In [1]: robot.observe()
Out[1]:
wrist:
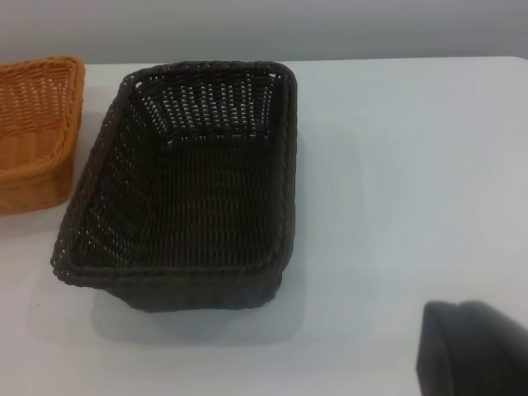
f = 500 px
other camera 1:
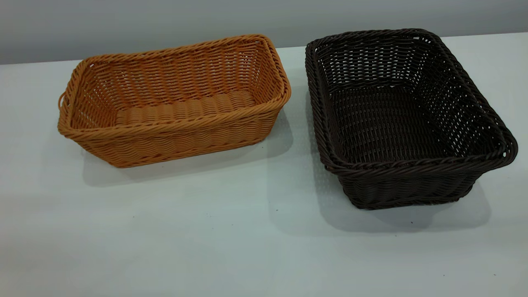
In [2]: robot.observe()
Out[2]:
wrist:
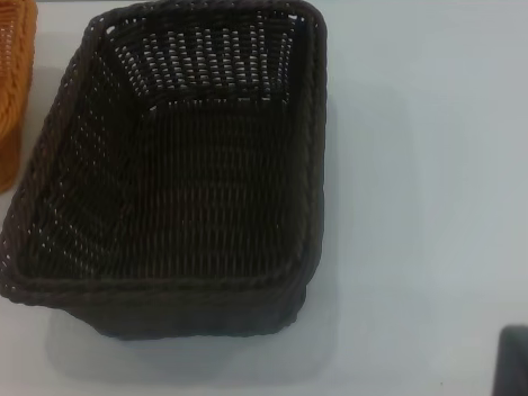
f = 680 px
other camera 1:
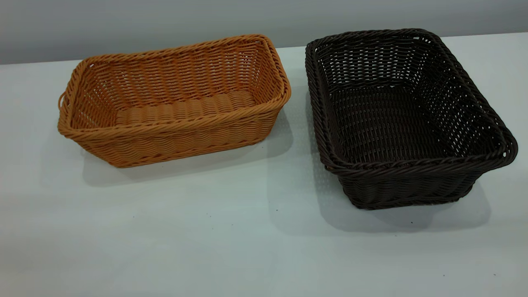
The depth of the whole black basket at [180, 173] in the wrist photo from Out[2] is 54.9 cm.
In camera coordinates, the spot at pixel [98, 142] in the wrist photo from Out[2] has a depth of 51.6 cm.
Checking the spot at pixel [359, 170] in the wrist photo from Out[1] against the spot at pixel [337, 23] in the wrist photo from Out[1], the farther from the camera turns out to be the spot at pixel [337, 23] in the wrist photo from Out[1].
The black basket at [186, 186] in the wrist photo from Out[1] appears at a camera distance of 55.2 cm.
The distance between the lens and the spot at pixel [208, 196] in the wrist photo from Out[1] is 54.1 cm.
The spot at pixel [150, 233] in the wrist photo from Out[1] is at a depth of 51.1 cm.
